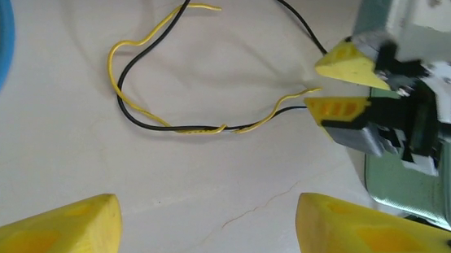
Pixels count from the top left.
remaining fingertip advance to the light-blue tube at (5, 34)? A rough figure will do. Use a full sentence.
The light-blue tube at (5, 34) lies ahead of the gripper tips, along the gripper axis, by 119 millimeters.
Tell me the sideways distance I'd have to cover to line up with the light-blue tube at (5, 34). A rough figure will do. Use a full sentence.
The sideways correction needed to align the end effector with the light-blue tube at (5, 34) is 123 millimeters left.
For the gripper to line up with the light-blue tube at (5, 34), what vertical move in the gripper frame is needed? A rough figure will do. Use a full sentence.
Measured in the wrist cam image, the light-blue tube at (5, 34)'s vertical distance from the end effector's aim line is 19 millimeters up.
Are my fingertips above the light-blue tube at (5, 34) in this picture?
No.
